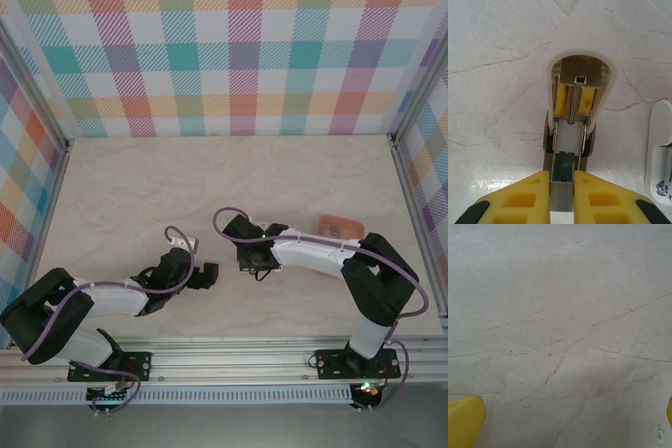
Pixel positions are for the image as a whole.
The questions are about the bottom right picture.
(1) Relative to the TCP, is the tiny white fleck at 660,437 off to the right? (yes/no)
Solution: Yes.
